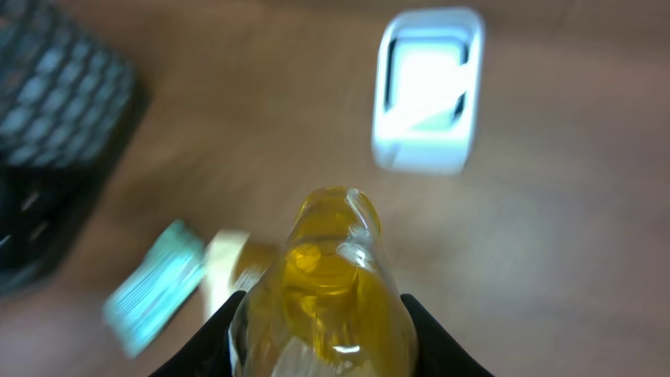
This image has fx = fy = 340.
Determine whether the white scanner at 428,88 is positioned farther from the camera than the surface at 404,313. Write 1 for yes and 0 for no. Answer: 1
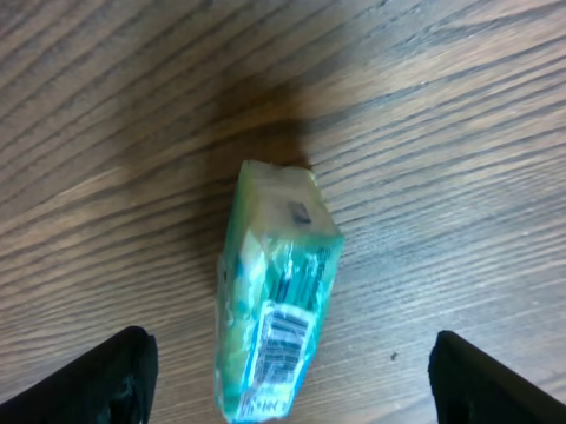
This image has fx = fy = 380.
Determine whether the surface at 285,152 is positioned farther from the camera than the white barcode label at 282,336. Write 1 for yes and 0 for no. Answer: 1
